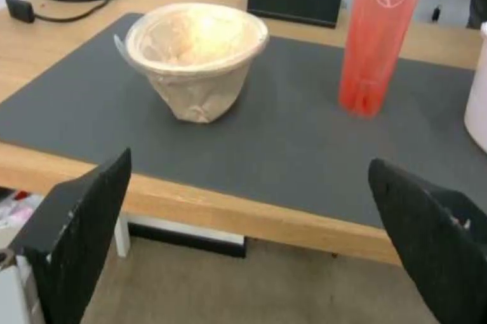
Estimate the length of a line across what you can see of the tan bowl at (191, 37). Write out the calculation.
Real size ≈ 13.9 cm
Opposite edges: (164, 7), (239, 91)
Size in pixels = √((239 - 164)² + (91 - 7)²) = 113 px
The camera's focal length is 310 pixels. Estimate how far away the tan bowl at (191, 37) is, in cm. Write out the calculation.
Depth = focal length · real size / size in pixels = 310 · 13.9 / 113 = 38.1 cm
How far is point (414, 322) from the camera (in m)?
1.152
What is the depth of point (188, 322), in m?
1.081
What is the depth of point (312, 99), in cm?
41.8
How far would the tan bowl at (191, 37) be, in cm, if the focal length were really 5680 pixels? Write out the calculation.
Depth = focal length · real size / size in pixels = 5680 · 13.9 / 113 = 698.7 cm
